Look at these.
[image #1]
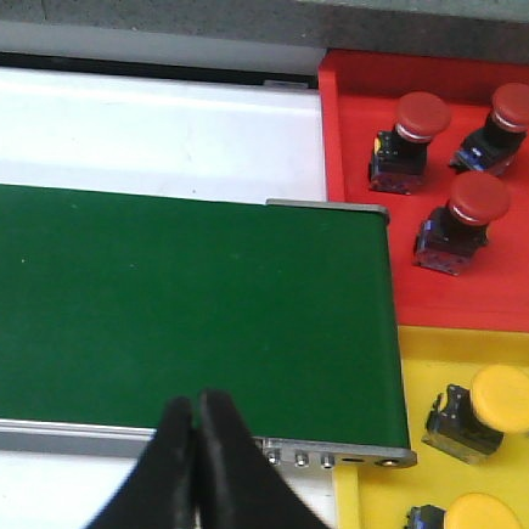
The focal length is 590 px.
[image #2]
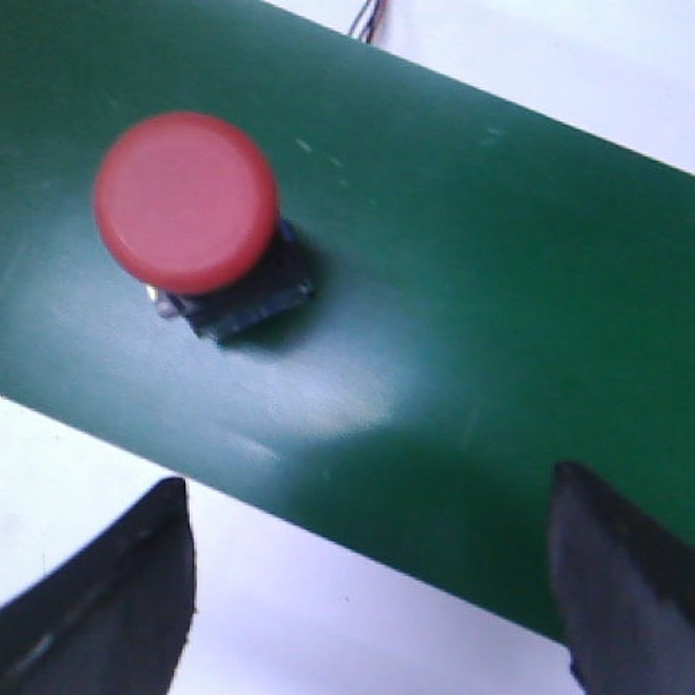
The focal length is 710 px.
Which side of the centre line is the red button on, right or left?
Left
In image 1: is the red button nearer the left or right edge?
Right
